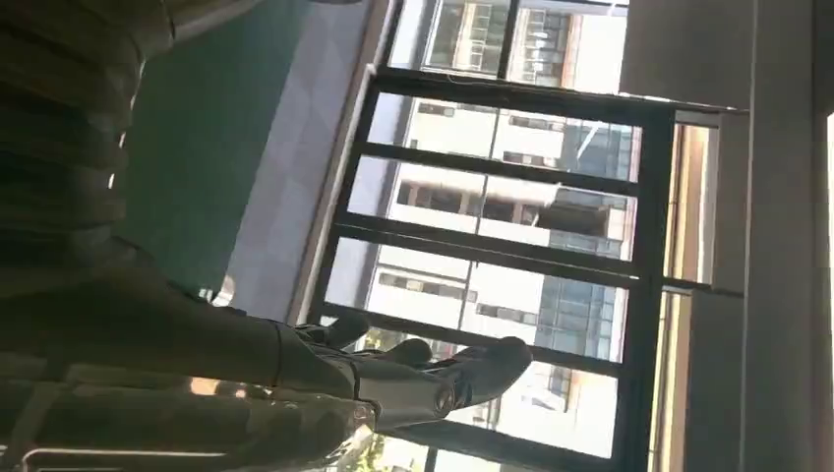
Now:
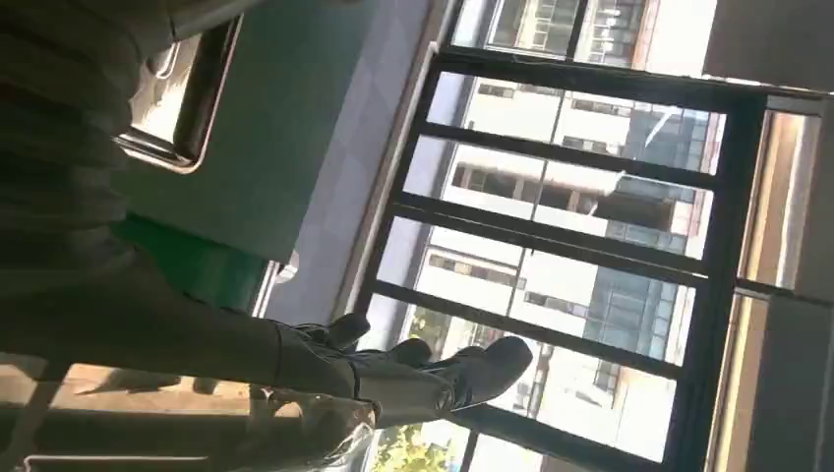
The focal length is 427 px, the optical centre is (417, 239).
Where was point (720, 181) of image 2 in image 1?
[641, 188]
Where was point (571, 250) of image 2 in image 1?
[517, 260]
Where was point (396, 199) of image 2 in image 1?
[341, 219]
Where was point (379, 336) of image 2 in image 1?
hidden
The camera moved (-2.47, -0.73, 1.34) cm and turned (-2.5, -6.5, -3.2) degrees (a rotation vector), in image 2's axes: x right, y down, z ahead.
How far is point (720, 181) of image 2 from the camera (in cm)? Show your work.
Match in image 1: (641, 188)
Lens distortion: small
With the camera's turn undone = (641, 188) rotated by (2.5, 6.5, 3.2) degrees = (712, 180)
Shift in x = 712 - 720 = -8 px, too small to triangulate
Depth by eye: about 219.8 cm
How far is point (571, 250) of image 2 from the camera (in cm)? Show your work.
Match in image 1: (517, 260)
Lens distortion: small
With the camera's turn undone = (517, 260) rotated by (2.5, 6.5, 3.2) degrees = (569, 249)
Shift in x = 569 - 571 = -2 px, too small to triangulate
Depth by eye: about 231.5 cm
